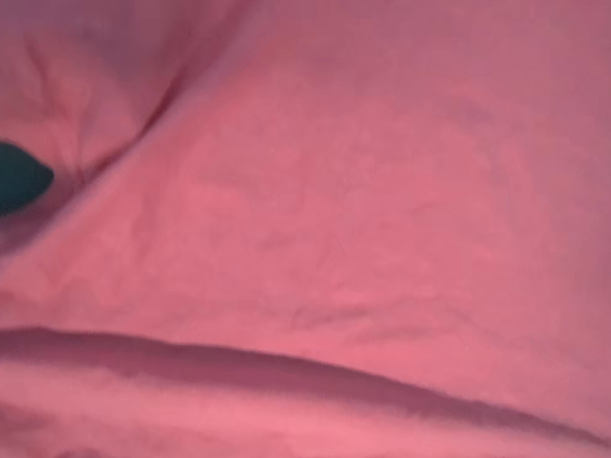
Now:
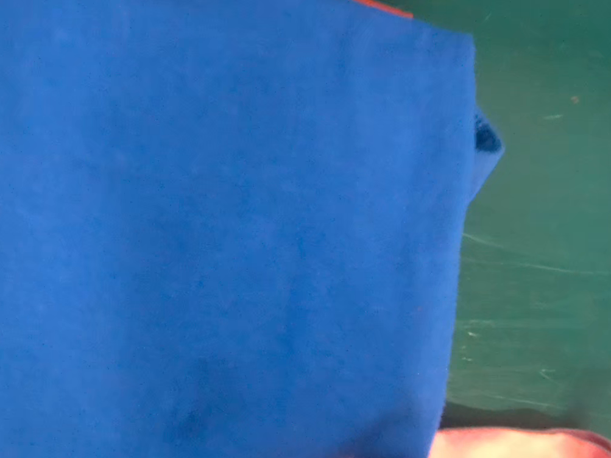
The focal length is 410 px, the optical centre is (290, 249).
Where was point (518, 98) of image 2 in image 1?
out of view
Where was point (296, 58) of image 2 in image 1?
out of view
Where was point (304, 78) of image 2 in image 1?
out of view
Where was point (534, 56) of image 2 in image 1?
out of view
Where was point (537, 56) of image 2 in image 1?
out of view
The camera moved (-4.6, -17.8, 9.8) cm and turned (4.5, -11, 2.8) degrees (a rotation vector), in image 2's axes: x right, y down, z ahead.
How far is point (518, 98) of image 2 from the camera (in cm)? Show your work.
Match in image 1: out of view, so can't triangulate
Depth by eye: about 14.4 cm
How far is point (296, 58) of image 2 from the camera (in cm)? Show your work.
Match in image 1: out of view, so can't triangulate
Depth by eye: about 9.9 cm
